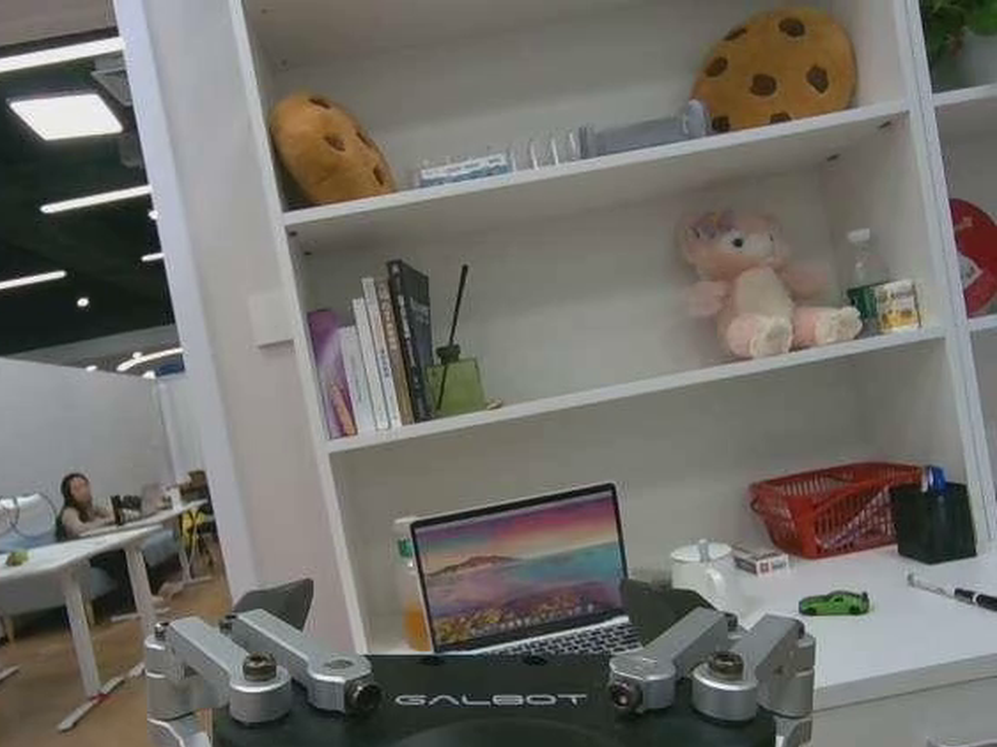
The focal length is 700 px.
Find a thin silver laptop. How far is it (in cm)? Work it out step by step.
Position in the image: (519, 576)
Edges: (424, 601), (626, 564)
Apparent span = sqrt((626 - 424)^2 + (601 - 564)^2) = 205 px
Real span: about 29.6 cm
Distance = focal length * real span / apparent span = 700 * 29.6 / 205 = 101.1 cm
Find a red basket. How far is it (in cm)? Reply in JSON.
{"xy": [826, 512], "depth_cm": 113.2}
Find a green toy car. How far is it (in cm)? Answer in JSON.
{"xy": [842, 602], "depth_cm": 90.3}
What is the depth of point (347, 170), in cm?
104.5
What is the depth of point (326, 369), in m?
1.10
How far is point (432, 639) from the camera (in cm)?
100.9
